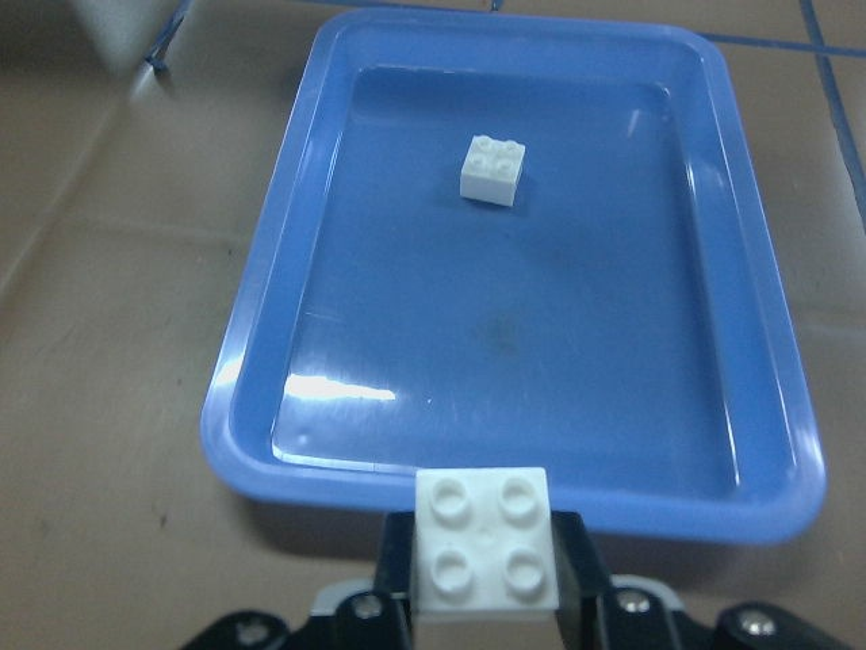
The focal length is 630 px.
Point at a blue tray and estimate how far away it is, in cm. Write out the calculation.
Location: (593, 332)
Endpoints: (253, 243), (781, 292)
Span in the image = sqrt((781 - 253)**2 + (292 - 243)**2) = 530 px
Physical span ~ 26.1 cm
Distance = focal length * physical span / span in the image = 630 * 26.1 / 530 = 31.0 cm
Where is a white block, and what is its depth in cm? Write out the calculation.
Location: (491, 169)
Endpoints: (485, 200), (497, 142)
Span in the image = sqrt((497 - 485)**2 + (200 - 142)**2) = 59 px
Physical span ~ 3.6 cm
Distance = focal length * physical span / span in the image = 630 * 3.6 / 59 = 38.4 cm
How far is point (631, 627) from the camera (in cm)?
10.5
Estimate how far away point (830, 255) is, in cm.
36.0
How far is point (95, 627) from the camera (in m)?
0.25
